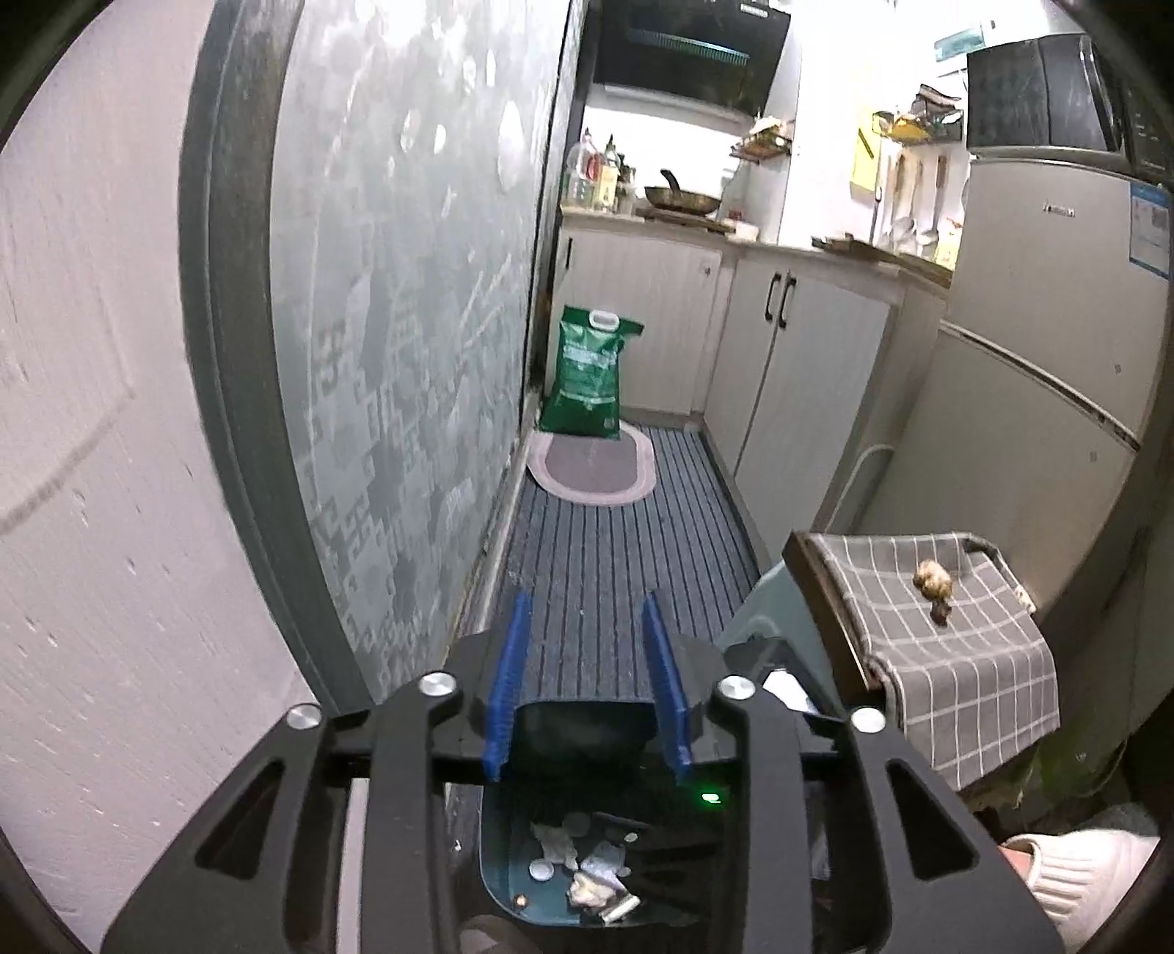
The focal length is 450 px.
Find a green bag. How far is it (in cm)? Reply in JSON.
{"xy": [591, 375], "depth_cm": 143.2}
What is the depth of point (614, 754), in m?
0.443
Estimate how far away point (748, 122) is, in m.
1.368
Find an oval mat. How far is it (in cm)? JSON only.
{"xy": [591, 478], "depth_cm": 129.6}
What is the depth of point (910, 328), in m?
0.558
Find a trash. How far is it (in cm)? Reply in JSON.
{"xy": [590, 866], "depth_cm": 43.1}
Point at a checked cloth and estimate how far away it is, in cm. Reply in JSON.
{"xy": [954, 646], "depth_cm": 26.7}
